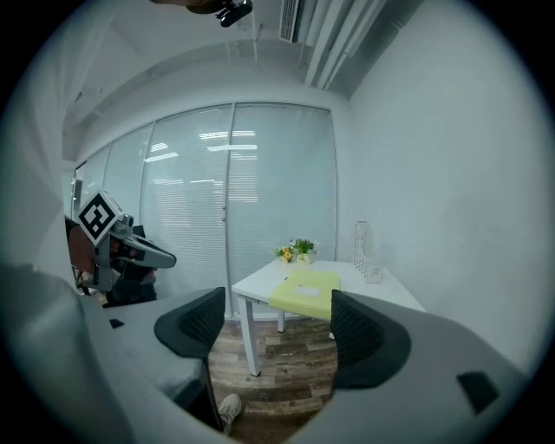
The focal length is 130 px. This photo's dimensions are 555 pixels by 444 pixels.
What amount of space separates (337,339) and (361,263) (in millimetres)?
734

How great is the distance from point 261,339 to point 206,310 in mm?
1301

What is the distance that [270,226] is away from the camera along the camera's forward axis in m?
1.23

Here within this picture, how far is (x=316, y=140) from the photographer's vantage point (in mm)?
1258

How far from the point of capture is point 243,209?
1.21 m

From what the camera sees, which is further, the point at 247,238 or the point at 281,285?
the point at 247,238

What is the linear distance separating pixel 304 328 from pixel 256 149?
181.9cm

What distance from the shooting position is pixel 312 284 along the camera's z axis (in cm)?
50.8

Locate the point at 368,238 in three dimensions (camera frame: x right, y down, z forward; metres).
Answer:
(0.526, 0.092, 0.672)

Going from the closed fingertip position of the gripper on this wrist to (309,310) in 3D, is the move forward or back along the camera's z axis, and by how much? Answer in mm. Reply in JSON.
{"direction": "forward", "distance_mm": 257}

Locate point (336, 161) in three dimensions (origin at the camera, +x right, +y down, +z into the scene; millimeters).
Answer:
(624, -651, 1243)

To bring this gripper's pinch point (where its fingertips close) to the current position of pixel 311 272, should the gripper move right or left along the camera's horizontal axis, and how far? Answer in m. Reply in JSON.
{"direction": "right", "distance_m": 0.179}

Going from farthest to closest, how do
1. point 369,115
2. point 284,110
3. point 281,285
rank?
point 284,110 → point 369,115 → point 281,285

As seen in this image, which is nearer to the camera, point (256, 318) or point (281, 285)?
point (281, 285)

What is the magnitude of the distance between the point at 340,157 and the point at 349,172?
0.618ft

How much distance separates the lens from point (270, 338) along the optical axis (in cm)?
93.0

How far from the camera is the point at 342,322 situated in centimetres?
6.5

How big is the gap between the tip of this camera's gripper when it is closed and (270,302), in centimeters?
39.1

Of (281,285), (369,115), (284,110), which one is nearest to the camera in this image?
(281,285)

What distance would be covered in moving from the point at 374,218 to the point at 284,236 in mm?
863

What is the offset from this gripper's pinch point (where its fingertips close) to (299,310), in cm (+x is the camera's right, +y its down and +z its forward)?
(7.7, 23.3, 26.9)

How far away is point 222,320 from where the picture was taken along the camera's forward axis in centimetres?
7.5

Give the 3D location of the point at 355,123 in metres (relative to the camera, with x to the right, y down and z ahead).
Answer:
(0.923, -1.179, 1.190)

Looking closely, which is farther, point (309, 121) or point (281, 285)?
point (309, 121)

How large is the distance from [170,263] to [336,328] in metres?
0.28

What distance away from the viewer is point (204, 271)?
1171mm

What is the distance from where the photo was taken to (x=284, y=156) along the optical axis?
1.24 m
